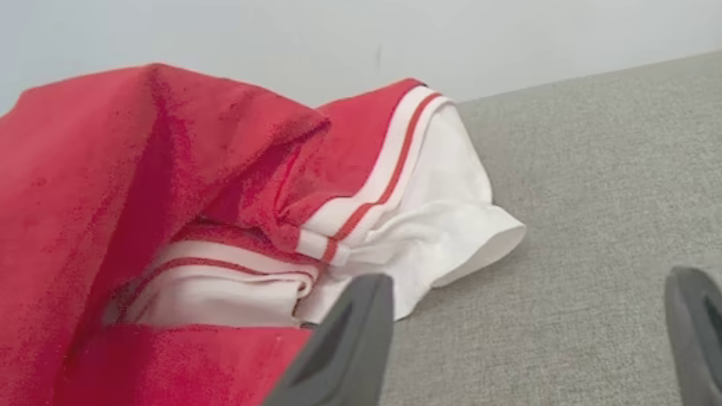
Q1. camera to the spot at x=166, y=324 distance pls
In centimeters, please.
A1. Depth: 24.8 centimeters.

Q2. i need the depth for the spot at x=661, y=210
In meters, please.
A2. 0.253 meters from the camera.

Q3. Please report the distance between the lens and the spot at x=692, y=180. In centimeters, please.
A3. It's 26.6 centimeters away.

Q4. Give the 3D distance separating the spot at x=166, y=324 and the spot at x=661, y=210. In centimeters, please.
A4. I'd say 18.4 centimeters.

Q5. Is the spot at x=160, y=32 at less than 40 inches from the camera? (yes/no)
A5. Yes.

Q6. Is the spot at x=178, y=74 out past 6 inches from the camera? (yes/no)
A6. Yes.

